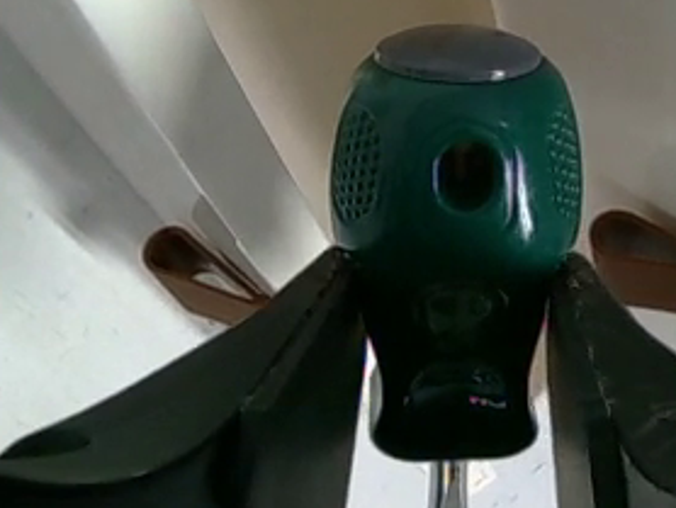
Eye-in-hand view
camera to the spot at pixel (417,319) longer than camera to the spot at pixel (305,419)? Write 1 for yes and 0 for no. Answer: 1
How much is the distance from the spot at pixel (618,18) to the spot at pixel (417,319)? Answer in a sentence. Answer: The 3D distance between the spot at pixel (618,18) and the spot at pixel (417,319) comes to 0.058 metres.
Less than 0.18 metres between the lens and the spot at pixel (310,324)? Write 1 for yes and 0 for no. Answer: 1
Measure the straight-line distance from the spot at pixel (305,419) to the spot at pixel (310,324). Answer in a sentence. Answer: The estimated distance from the spot at pixel (310,324) to the spot at pixel (305,419) is 0.011 metres.
how far away is the spot at pixel (436,81) from the camera in this shot
Answer in a sentence. Answer: The depth at the spot at pixel (436,81) is 0.131 metres.
